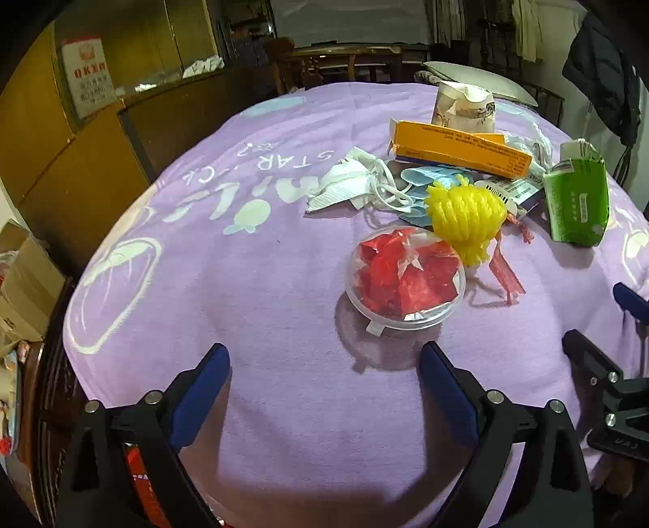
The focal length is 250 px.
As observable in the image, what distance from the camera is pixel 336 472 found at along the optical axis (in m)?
0.084

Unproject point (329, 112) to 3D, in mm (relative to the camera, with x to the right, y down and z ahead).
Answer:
(5, -266, 346)

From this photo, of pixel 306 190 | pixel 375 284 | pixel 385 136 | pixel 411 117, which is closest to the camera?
pixel 375 284

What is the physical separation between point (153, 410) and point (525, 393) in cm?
15.8

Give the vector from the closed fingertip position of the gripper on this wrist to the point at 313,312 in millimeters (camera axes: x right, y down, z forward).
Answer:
(-7, -15, 1)

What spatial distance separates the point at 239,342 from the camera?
0.414 feet

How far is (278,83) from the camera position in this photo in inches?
37.82

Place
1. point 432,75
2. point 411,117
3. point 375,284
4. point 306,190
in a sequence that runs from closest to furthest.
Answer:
point 375,284 < point 306,190 < point 411,117 < point 432,75

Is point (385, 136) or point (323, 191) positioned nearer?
point (323, 191)

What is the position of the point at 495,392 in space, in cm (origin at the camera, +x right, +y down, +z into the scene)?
(5.9, 4.1, 6.6)

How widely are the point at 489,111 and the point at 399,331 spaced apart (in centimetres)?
22.3

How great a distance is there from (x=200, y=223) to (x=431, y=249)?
0.604ft

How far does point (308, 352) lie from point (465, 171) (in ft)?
0.554

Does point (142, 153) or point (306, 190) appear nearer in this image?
point (306, 190)

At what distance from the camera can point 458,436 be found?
0.063m

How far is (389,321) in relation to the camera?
0.099m

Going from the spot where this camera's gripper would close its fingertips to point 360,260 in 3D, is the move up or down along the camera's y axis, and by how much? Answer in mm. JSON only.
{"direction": "up", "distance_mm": 42}

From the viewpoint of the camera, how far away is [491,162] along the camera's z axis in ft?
0.441

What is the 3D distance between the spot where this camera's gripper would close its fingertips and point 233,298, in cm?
6.1

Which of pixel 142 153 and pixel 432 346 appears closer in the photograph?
pixel 432 346

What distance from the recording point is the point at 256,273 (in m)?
0.153

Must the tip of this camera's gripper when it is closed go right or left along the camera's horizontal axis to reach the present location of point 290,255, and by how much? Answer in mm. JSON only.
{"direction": "left", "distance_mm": 22}

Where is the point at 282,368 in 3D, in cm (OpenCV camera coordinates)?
(-2.1, 4.5, 11.5)

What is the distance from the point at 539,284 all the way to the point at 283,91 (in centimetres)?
134.4

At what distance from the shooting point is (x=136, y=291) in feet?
0.525

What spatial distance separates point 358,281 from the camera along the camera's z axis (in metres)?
0.113

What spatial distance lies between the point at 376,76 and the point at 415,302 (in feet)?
9.874
